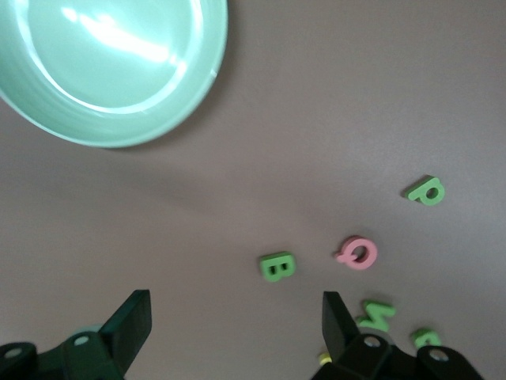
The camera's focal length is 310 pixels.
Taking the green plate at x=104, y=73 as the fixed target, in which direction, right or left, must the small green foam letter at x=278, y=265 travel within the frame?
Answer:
Left.
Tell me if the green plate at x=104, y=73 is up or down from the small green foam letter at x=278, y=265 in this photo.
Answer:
Up.
